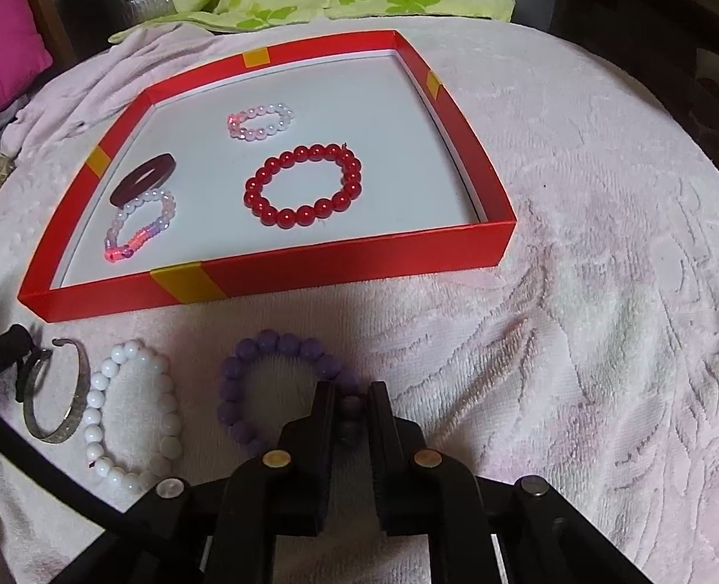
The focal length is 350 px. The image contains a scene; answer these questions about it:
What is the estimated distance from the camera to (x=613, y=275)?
14.7 centimetres

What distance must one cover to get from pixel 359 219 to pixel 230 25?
0.577 m

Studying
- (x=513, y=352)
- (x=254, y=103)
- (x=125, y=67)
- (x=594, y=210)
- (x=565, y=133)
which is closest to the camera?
(x=513, y=352)

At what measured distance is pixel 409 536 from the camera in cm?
9.5

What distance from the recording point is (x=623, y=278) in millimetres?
145

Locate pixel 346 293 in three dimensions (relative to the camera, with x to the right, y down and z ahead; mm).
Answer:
(-6, 1, 147)

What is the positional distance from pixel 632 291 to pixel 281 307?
17.6cm

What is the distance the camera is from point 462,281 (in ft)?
0.482

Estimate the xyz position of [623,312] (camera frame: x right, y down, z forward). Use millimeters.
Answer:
(130, 9, 133)

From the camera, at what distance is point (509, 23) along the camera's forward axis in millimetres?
415

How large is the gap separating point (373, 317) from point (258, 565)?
0.106 meters

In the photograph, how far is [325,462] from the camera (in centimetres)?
7.7

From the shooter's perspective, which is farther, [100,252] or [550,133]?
[550,133]

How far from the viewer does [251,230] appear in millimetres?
167

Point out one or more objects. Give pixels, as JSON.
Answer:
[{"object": "purple bracelet", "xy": [285, 384]}]

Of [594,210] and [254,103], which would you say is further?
[254,103]

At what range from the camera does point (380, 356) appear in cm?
13.2

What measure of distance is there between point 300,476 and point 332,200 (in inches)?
5.07
